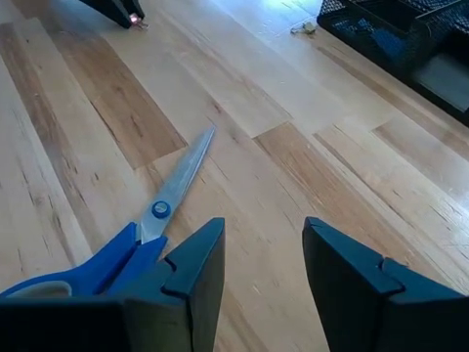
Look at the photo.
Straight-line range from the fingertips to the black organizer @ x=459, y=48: 0.359 m.
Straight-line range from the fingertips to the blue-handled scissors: 0.100 m.
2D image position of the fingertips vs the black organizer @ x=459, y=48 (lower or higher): Lower.
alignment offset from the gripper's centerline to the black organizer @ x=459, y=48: Right: 0.226 m, up: 0.066 m.
